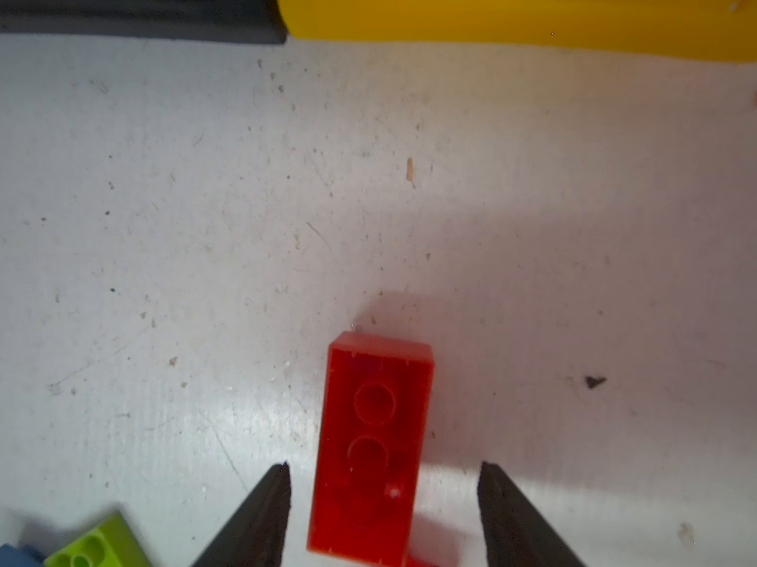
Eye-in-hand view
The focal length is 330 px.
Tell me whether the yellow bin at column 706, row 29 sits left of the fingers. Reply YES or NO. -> NO
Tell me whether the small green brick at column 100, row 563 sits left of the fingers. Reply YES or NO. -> YES
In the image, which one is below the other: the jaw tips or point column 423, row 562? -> point column 423, row 562
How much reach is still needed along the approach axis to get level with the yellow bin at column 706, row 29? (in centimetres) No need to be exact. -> 3 cm
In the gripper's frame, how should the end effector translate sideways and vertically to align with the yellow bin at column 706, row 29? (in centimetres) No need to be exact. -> 8 cm right / 10 cm up
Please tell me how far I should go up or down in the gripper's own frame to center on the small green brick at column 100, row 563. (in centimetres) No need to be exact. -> 6 cm down
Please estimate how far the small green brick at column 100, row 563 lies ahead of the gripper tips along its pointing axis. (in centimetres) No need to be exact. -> 1 cm
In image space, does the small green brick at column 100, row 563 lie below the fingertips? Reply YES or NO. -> YES
